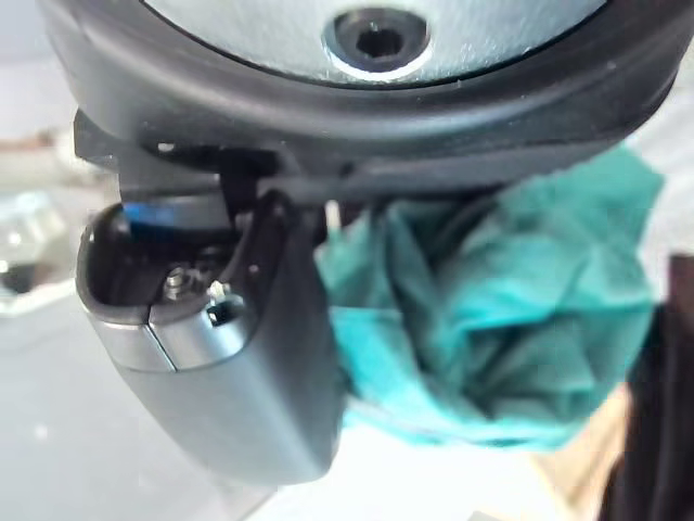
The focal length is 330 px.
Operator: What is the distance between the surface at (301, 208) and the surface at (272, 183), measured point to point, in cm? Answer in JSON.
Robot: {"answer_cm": 1.2}
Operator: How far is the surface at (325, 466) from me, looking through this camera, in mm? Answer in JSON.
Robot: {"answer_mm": 83}
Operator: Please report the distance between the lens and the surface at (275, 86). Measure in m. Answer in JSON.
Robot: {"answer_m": 0.046}
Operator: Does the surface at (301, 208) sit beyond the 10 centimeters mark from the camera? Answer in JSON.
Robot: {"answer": false}
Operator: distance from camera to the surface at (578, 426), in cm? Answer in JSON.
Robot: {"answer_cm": 8.5}
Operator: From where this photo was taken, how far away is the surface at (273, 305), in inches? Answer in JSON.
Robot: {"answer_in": 2.4}
